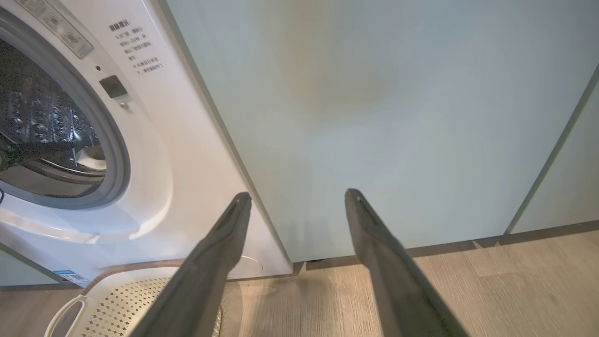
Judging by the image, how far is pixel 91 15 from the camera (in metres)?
0.190

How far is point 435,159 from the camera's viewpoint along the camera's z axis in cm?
30.3

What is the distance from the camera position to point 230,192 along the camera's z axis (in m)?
0.337

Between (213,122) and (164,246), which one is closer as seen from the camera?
(213,122)

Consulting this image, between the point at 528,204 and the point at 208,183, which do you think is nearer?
the point at 208,183

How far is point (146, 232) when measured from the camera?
0.407 meters

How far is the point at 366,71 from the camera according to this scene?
0.747 feet

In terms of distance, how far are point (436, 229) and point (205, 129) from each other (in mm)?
414

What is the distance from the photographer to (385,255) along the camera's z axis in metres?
0.073

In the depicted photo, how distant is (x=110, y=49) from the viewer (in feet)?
0.687

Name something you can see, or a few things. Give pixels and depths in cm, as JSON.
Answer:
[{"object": "basket", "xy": [116, 304], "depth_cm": 50.6}, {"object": "machine", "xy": [163, 140], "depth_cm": 27.7}]

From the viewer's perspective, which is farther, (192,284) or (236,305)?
(236,305)

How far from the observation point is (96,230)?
1.409 ft

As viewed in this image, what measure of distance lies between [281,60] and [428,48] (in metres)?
0.141

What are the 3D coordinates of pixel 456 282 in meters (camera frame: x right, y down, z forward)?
(0.323, 0.234, 0.457)

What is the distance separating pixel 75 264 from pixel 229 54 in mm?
623

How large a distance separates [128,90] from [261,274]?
0.430m

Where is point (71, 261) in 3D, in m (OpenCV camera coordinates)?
(-0.516, 0.213, 0.493)
